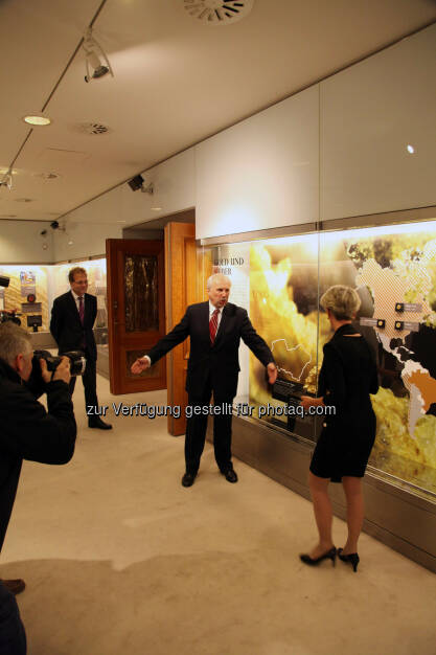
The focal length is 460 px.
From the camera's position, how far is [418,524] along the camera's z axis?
2627mm

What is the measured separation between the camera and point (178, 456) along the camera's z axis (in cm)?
430

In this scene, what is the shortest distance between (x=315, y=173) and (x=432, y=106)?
88 centimetres

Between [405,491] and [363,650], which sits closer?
[363,650]

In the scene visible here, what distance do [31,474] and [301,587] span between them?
2.52 m

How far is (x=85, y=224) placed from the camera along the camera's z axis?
8.21 m

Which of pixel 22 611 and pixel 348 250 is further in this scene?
pixel 348 250

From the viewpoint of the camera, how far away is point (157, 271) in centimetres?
681

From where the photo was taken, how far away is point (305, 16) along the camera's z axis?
232 cm

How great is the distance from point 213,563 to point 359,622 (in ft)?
2.78

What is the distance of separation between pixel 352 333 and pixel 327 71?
5.80 feet

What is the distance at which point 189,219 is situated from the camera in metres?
5.71

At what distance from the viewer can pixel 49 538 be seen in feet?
9.64

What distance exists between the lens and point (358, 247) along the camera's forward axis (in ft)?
9.92

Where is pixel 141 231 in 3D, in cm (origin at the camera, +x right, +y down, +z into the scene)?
(-110, -137, 657)

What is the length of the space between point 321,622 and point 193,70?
10.5 feet

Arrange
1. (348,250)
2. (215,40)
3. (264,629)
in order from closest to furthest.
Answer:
(264,629) → (215,40) → (348,250)

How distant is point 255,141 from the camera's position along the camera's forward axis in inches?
146

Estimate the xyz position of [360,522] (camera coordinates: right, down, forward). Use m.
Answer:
(0.78, 1.07, 2.51)

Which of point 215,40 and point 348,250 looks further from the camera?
point 348,250

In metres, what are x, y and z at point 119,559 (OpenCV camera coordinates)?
(-0.58, 1.37, 2.71)

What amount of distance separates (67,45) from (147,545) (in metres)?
3.02

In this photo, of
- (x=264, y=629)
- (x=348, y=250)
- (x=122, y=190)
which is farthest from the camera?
(x=122, y=190)
